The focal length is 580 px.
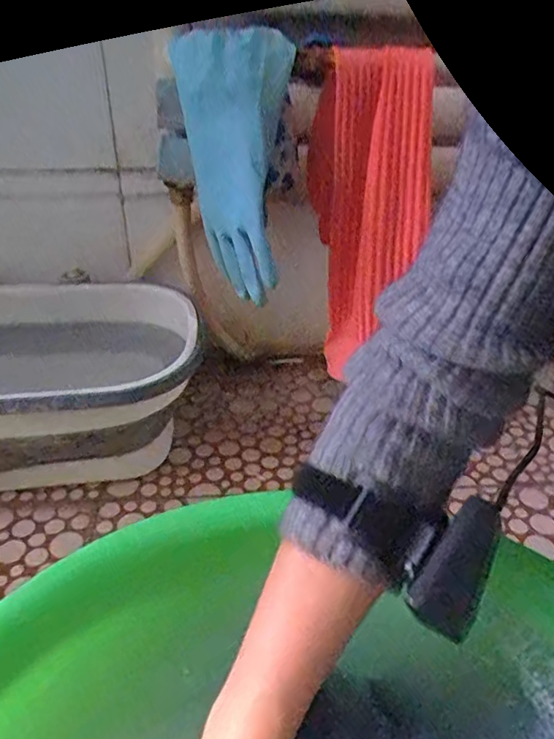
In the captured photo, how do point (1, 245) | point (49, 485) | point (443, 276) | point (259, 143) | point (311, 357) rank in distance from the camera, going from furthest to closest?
point (311, 357) > point (1, 245) > point (49, 485) > point (259, 143) > point (443, 276)

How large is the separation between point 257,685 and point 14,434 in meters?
0.376

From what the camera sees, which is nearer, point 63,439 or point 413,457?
point 413,457

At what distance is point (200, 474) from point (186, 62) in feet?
1.459

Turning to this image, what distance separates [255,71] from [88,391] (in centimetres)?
33.0

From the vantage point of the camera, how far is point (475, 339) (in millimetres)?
282

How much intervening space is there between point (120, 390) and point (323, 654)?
0.341m

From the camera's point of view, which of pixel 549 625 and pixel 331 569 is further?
pixel 549 625

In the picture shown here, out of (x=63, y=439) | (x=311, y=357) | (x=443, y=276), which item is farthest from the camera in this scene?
(x=311, y=357)

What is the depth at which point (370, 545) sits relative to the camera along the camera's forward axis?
1.024 ft

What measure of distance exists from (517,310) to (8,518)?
1.933ft

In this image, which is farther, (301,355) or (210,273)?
(301,355)

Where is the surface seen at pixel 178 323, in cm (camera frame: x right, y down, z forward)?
(-12.8, -5.9, 76.0)

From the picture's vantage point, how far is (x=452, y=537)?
313 millimetres

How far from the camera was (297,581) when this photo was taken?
12.64 inches

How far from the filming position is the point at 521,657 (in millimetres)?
376

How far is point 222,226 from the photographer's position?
0.564 metres

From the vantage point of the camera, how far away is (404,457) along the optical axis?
0.315m

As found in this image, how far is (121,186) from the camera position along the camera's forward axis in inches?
30.88

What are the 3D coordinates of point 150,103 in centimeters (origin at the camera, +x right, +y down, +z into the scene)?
(-16.9, -35.5, 78.2)

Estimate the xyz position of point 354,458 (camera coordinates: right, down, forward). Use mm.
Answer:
(42, 48, 318)

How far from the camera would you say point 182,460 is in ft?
2.405

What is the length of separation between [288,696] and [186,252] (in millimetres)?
583
